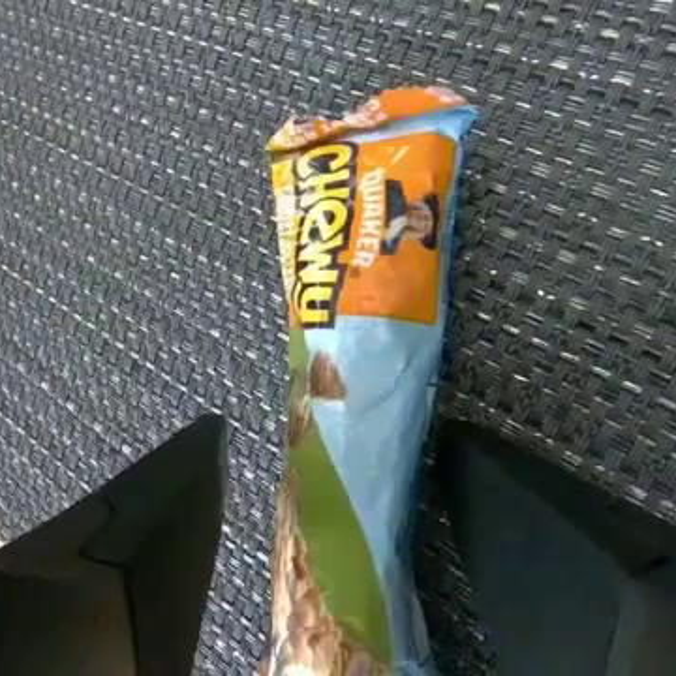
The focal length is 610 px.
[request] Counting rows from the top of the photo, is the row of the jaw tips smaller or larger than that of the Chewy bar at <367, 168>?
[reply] Larger
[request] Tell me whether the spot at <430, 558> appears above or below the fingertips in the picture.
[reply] Below
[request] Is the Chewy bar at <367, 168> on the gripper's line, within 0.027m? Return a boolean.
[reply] False
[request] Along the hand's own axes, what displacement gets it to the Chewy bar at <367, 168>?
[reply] Right by 0.002m, up by 0.048m and forward by 0.009m
